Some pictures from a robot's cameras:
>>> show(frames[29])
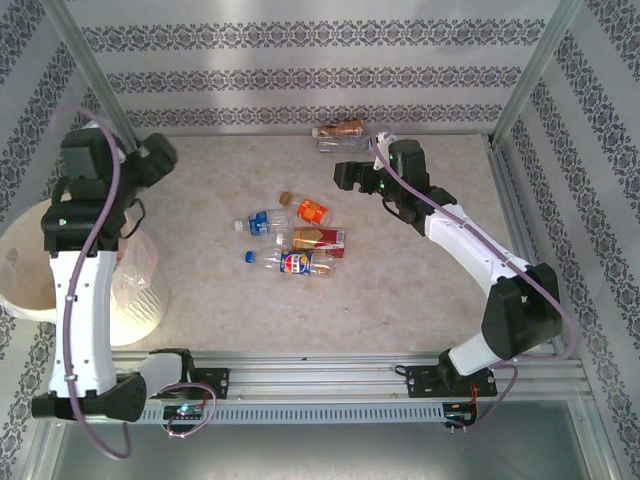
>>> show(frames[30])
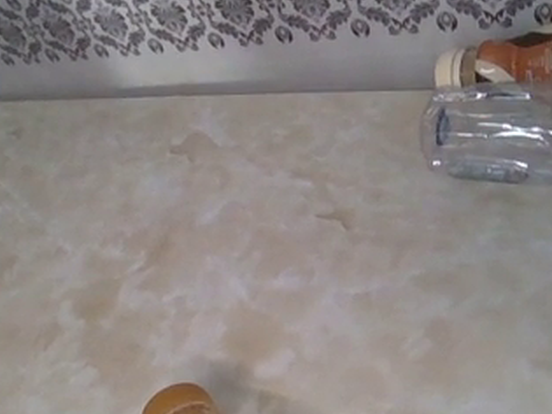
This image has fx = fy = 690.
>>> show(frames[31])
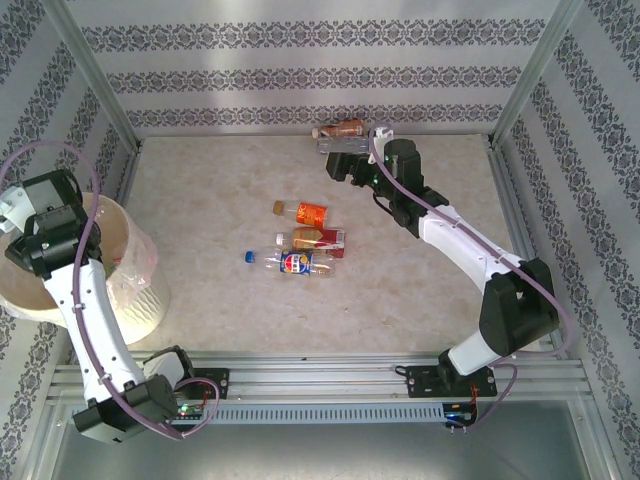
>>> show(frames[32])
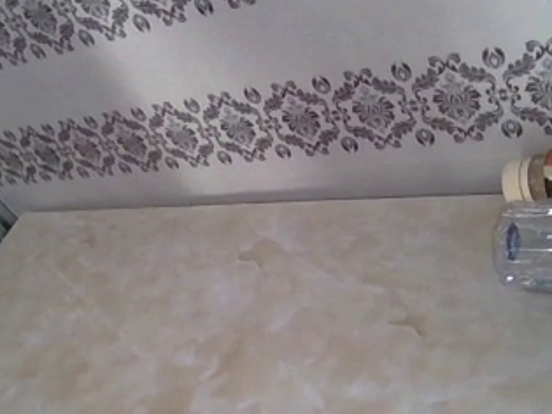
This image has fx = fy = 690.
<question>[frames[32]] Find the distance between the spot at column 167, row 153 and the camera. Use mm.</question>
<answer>621 mm</answer>
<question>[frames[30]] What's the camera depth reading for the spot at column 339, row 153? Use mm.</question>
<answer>481 mm</answer>
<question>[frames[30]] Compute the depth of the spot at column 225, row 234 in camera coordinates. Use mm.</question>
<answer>473 mm</answer>
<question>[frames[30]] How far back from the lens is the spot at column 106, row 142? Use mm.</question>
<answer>593 mm</answer>
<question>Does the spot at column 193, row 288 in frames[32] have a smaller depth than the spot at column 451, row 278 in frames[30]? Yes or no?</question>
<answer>no</answer>
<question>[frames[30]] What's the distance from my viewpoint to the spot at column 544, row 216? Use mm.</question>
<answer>390 mm</answer>
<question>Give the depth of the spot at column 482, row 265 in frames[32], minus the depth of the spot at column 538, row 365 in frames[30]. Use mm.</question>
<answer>111 mm</answer>
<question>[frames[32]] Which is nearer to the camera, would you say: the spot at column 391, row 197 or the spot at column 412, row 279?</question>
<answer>the spot at column 412, row 279</answer>
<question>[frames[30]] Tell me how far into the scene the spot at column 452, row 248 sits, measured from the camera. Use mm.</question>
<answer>398 mm</answer>
